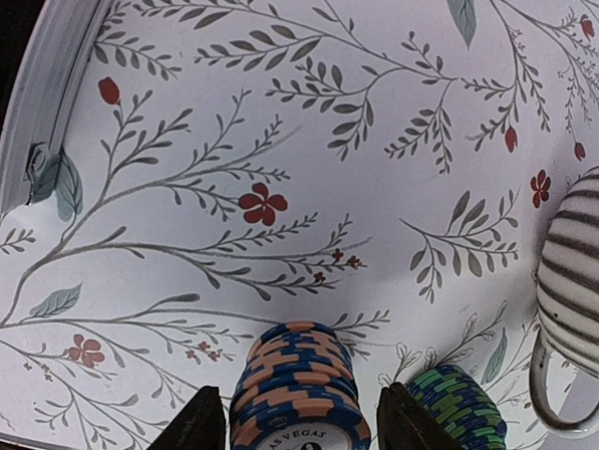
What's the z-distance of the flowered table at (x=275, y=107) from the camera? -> 10.4 cm
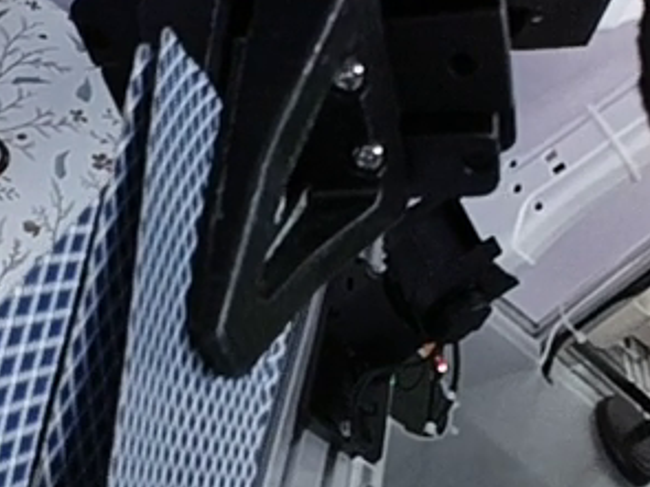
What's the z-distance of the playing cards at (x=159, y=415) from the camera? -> 10.6 cm
